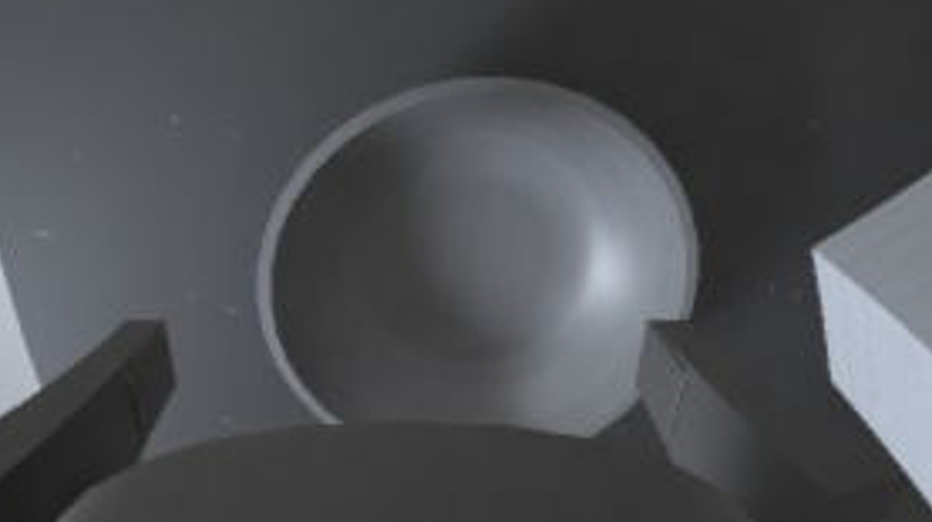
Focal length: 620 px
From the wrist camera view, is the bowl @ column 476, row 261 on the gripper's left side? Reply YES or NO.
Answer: NO
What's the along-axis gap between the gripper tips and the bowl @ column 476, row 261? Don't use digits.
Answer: Fifty-four millimetres
